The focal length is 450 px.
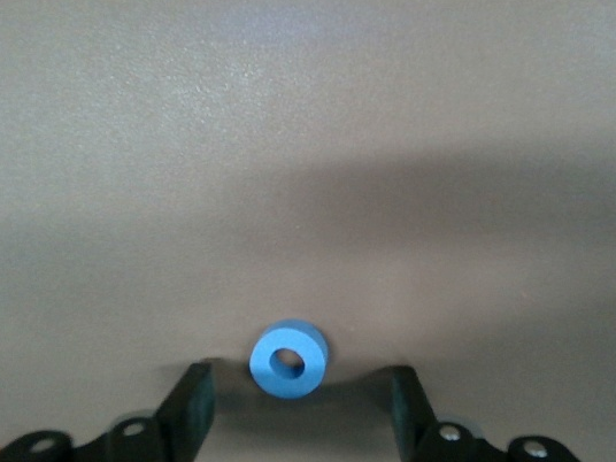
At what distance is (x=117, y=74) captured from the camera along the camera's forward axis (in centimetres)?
14.2

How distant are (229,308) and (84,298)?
0.051 metres

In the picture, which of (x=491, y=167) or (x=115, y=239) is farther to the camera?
(x=115, y=239)

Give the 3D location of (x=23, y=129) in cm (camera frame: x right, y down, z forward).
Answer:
(-9.3, -3.3, 14.9)

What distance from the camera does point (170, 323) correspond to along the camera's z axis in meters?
0.155

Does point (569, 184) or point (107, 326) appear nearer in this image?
point (569, 184)

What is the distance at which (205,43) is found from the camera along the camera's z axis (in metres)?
0.137

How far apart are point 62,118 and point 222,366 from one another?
3.82 inches

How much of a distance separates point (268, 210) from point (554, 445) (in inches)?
3.95

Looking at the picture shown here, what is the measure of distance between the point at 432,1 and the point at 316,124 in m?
0.049

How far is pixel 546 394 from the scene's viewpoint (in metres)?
0.143

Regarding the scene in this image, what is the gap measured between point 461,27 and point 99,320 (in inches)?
5.96

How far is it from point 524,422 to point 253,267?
0.344ft

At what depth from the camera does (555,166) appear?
0.129 metres

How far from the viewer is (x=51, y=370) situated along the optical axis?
0.540ft

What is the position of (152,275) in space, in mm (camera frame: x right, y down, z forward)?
(-52, 15, 153)

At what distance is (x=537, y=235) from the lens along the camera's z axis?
0.439ft

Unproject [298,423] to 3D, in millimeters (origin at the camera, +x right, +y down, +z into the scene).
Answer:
(-3, 67, 156)

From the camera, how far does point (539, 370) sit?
0.141m

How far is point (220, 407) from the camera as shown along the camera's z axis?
0.521 feet

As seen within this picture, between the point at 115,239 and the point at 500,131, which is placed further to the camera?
the point at 115,239
